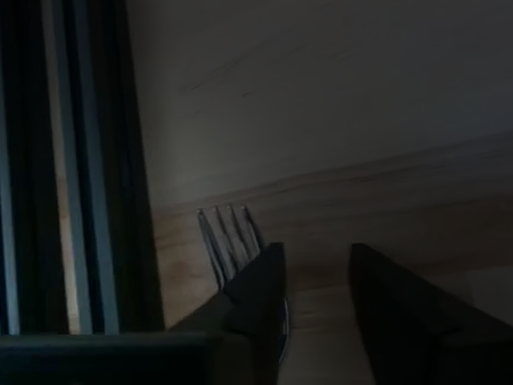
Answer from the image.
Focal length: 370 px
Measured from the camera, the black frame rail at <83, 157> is 0.14m away.
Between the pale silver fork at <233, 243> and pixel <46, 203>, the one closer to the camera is the pale silver fork at <233, 243>.
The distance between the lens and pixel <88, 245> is 0.14m.
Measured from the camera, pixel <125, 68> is 0.15m away.
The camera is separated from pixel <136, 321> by 0.13m.
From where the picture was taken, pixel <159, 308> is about 0.14m away.
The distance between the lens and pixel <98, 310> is 0.13m.
